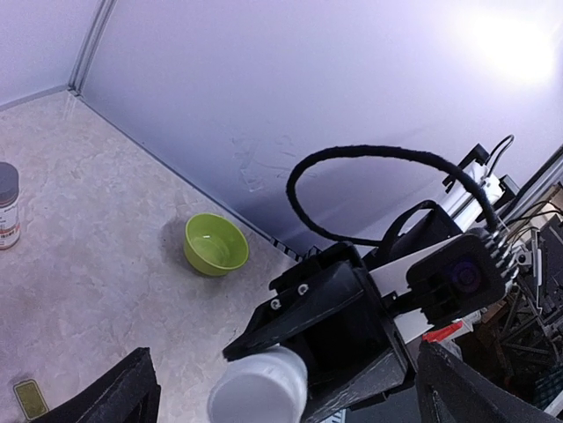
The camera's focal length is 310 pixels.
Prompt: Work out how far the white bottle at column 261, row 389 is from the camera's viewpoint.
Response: 8.4 cm

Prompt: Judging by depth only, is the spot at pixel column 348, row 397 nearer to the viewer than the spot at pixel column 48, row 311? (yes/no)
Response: Yes

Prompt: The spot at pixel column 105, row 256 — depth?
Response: 39.6 cm

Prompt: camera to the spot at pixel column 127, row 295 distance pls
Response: 37.9 cm

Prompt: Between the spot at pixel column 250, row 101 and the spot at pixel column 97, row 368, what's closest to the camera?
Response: The spot at pixel column 97, row 368

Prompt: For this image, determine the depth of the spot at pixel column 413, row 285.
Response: 14.3 cm

